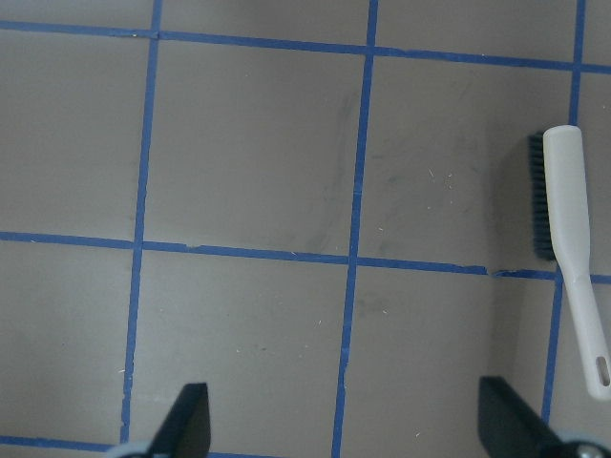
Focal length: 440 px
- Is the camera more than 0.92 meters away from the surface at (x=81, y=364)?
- No
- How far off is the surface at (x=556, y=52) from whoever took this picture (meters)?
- 0.491 meters
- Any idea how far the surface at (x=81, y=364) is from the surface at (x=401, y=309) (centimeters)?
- 36.8 centimeters
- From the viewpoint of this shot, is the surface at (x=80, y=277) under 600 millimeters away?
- Yes
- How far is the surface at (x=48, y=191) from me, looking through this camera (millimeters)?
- 496 millimeters
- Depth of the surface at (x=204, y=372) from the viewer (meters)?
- 0.503 meters
